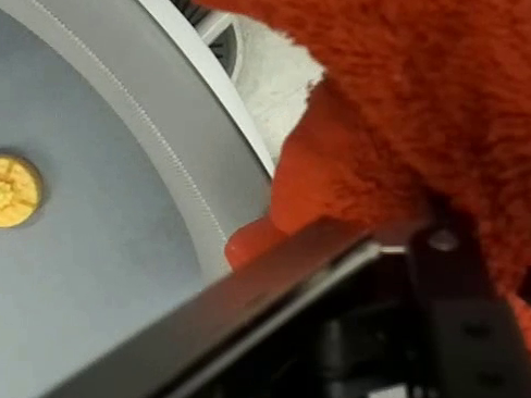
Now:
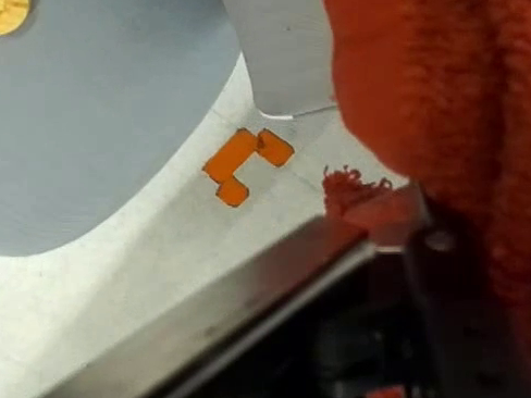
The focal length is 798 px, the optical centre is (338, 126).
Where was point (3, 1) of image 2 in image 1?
[11, 196]
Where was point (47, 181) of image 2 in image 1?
[2, 377]
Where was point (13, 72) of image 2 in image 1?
[1, 263]
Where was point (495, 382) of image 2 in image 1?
on the gripper
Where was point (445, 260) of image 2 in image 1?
on the gripper
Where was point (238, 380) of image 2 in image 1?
on the gripper
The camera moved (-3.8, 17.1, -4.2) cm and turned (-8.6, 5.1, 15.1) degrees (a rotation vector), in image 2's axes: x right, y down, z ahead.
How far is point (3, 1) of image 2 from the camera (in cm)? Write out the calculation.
Same point in image 1: (11, 196)
Lens distortion: small
Corrected for the turn = (11, 196) rotated by (8.6, -5.1, -15.1) degrees = (-56, 173)
Disparity in y = 173 - 1 = 172 px
Pixels from centre = 173 - 126 = 47 px
Depth = (focal length · move down - pixels from centre · move ahead) / disparity = (798 · 17.1 - 47 · (-4.2)) / 172 = (13645.8 - (-197.4)) / 172 = 13843.2 / 172 = 80.5 cm
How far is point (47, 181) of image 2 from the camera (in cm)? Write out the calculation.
Same point in image 1: (2, 377)
Lens distortion: small
Corrected for the turn = (2, 377) rotated by (8.6, -5.1, -15.1) degrees = (-5, 345)
Disparity in y = 345 - 181 = 164 px
Pixels from centre = 345 - 126 = 219 px
Depth = (focal length · move down - pixels from centre · move ahead) / disparity = (798 · 17.1 - 219 · (-4.2)) / 164 = (13645.8 - (-919.8)) / 164 = 14565.6 / 164 = 88.8 cm
